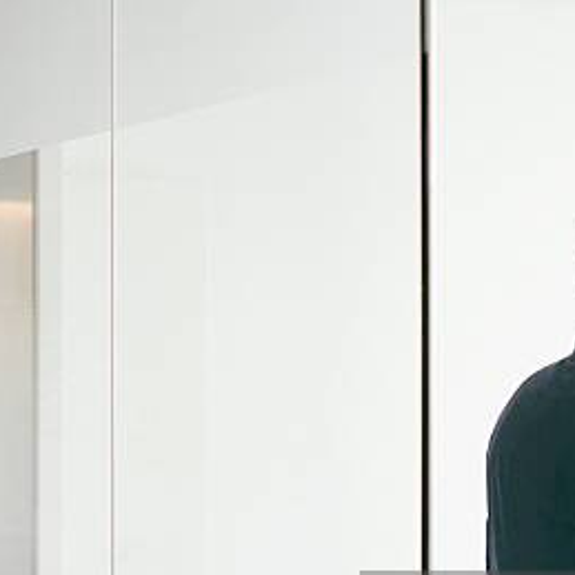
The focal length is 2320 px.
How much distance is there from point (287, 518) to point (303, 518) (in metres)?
0.05

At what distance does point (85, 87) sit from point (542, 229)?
3.95ft

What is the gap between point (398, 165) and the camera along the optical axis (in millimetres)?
2459

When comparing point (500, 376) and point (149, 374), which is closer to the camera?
point (500, 376)

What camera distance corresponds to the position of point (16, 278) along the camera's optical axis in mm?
3549

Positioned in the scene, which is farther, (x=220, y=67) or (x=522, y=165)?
(x=220, y=67)

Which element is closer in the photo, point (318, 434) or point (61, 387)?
point (318, 434)

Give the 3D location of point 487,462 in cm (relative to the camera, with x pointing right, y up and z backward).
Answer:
(20, -18, -234)

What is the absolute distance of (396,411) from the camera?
246 centimetres

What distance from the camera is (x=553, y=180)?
2255mm

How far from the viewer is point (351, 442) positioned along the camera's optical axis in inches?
100

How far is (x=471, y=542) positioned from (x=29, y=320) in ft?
4.24

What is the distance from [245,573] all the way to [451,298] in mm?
575

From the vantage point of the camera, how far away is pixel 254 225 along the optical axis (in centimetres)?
277

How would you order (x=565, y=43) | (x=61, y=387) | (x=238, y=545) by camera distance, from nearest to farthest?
(x=565, y=43), (x=238, y=545), (x=61, y=387)

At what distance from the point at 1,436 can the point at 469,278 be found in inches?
55.9

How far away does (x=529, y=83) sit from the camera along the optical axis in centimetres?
228

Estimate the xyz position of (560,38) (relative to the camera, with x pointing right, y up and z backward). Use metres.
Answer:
(0.26, 0.24, -2.25)

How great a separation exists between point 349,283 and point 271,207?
20cm

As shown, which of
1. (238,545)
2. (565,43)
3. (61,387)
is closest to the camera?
(565,43)

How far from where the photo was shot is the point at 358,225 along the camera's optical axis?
254 cm

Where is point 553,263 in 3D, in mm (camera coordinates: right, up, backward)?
(257, 23, -2252)

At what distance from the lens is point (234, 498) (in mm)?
2822
